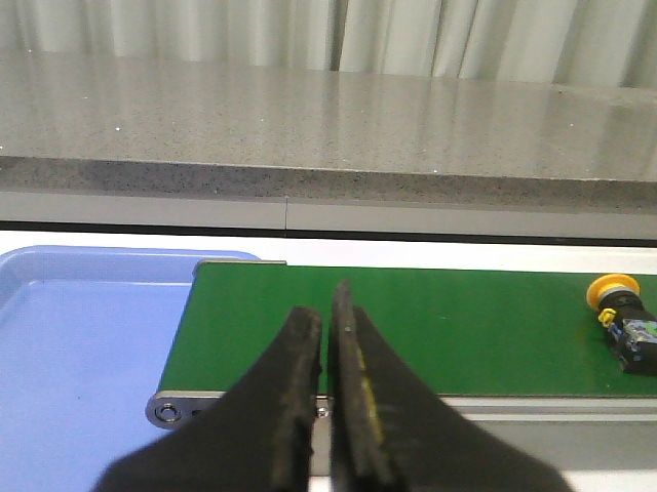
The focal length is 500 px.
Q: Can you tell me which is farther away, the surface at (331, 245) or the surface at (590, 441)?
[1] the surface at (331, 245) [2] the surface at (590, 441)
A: [1] the surface at (331, 245)
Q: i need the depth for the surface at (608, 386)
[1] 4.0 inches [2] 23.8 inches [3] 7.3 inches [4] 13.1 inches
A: [4] 13.1 inches
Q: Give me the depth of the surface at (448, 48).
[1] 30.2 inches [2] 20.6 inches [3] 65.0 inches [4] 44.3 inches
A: [4] 44.3 inches
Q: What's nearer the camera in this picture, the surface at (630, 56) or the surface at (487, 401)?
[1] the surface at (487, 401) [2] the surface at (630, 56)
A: [1] the surface at (487, 401)
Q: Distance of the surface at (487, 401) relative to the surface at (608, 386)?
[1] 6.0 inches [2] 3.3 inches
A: [2] 3.3 inches
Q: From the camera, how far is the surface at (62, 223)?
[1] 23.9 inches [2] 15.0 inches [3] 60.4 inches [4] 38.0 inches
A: [1] 23.9 inches
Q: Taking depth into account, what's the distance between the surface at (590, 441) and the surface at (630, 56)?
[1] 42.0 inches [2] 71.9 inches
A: [1] 42.0 inches
